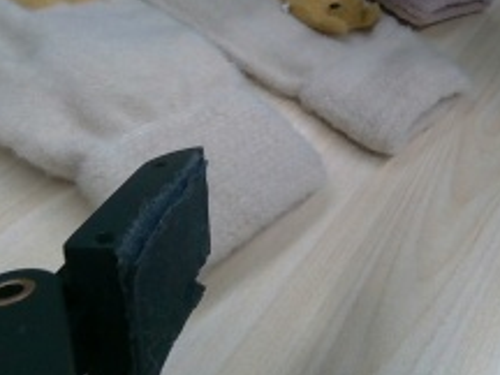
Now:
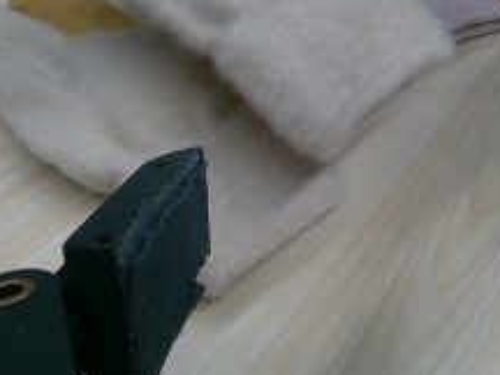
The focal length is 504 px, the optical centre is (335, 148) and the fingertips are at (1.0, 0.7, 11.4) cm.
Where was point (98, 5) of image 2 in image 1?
out of view
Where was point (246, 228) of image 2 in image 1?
[220, 214]
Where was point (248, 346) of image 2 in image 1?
[223, 338]
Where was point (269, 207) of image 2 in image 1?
[244, 192]
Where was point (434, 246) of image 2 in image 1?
[415, 231]
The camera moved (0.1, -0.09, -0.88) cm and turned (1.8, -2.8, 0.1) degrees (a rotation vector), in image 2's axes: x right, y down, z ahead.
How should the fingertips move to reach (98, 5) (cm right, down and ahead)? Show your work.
In image 1: out of view, so can't triangulate
Depth: about 25.3 cm
Right of the camera = (x - centre x) * depth / focal length = (98 - 335) * 25.3 / 504 = -11.9 cm
Down from the camera = (y - centre y) * depth / focal length = (5 - 148) * 25.3 / 504 = -7.2 cm
From the fingertips = (right, down, depth) - fingertips = (-11.9, -7.2, 25.3) - (1.0, 0.7, 11.4) = (-12.9, -7.9, 13.9) cm
Between the fingers? no
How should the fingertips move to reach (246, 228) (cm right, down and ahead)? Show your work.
In image 1: (220, 214)
Lens distortion: small
Without the rotation = (220, 214) rotated by (-1.8, 2.8, -0.1) degrees = (245, 230)
Shift in y = 230 - 228 = 2 px, too small to triangulate
Depth: about 18.2 cm
Right of the camera = (x - centre x) * depth / focal length = (246 - 335) * 18.2 / 504 = -3.2 cm
Down from the camera = (y - centre y) * depth / focal length = (228 - 148) * 18.2 / 504 = 2.9 cm
From the fingertips = (right, down, depth) - fingertips = (-3.2, 2.9, 18.2) - (1.0, 0.7, 11.4) = (-4.2, 2.2, 6.8) cm
Between the fingers? no
